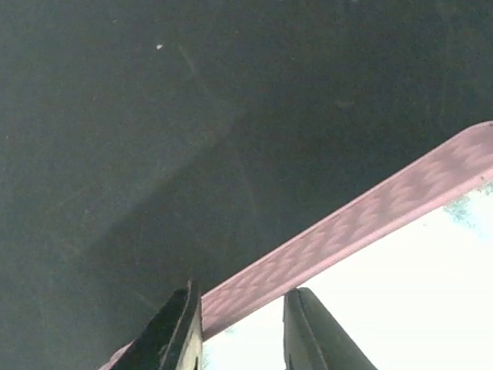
(1) is the pink perforated tray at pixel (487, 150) left of the jaws
Solution: no
(2) How far in the gripper's pointing direction does the pink perforated tray lie beyond the fingertips? Reply in plain English.
Solution: Counting only the direction the gripper points, the pink perforated tray is ahead of the jaw tips by 0.019m.
(3) End effector frame, image vertical: up or down toward the pink perforated tray? Reply in plain English.
Solution: In my own camera frame, to point at the pink perforated tray I have to go up.
